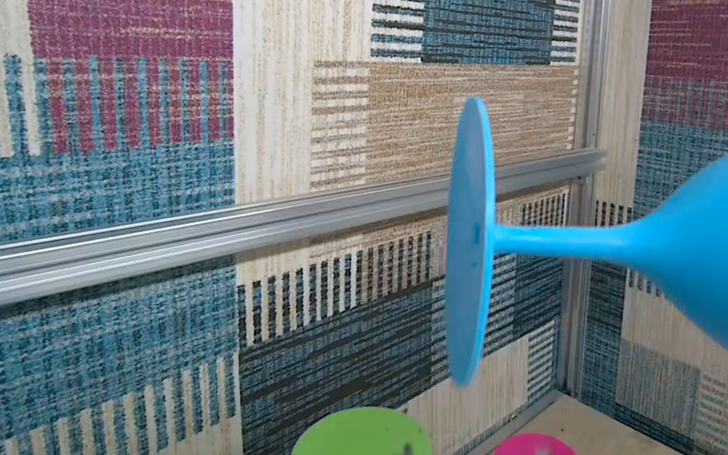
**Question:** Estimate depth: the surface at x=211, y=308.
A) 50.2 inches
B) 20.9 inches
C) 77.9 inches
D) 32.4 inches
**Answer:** B

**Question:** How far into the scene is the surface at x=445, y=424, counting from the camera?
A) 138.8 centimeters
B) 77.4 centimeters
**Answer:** B

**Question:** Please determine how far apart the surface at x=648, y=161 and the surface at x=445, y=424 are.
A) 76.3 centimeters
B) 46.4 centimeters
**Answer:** B

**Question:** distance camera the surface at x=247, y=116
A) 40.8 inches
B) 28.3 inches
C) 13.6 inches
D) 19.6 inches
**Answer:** D

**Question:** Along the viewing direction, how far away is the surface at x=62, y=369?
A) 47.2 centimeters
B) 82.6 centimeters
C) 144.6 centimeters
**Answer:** A

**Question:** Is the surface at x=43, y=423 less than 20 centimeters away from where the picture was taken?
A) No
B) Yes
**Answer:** A

